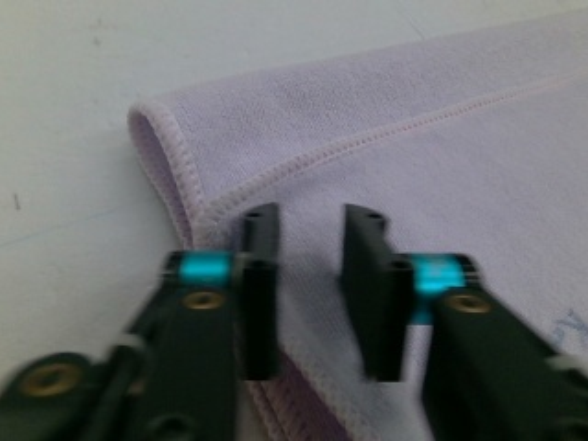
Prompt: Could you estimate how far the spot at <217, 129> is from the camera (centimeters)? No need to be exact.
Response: 11 centimeters

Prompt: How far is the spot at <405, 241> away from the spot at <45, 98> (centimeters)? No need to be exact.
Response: 12 centimeters

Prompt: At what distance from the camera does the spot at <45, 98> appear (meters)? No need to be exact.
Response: 0.13 meters

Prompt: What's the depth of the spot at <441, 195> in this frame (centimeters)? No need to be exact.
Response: 15 centimeters

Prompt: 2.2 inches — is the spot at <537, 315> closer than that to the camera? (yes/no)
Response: no

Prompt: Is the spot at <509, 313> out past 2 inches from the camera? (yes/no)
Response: yes

